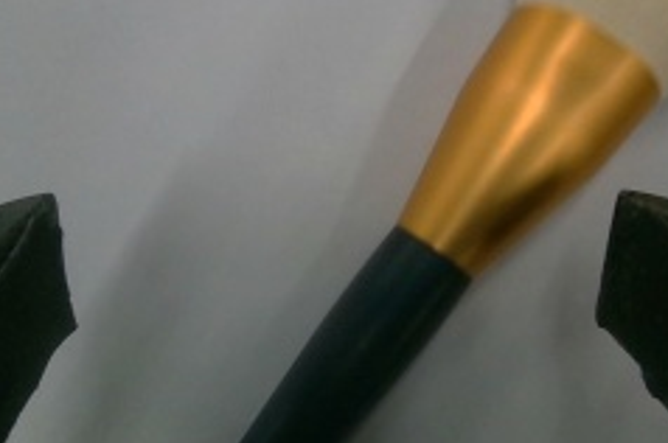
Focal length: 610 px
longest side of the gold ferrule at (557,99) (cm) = 4.5
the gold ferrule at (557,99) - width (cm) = 2.6
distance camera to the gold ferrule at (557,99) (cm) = 10.2
